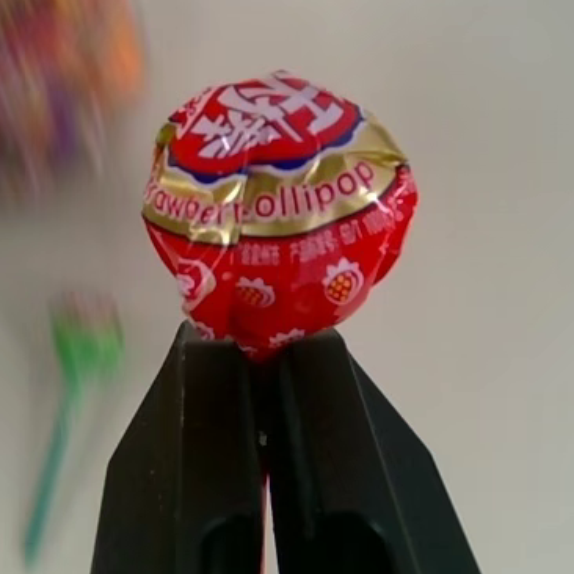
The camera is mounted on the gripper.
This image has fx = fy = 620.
The breadth of the lollipop is about 3.2 cm.
The range from the camera to the lollipop is 7.2 cm.
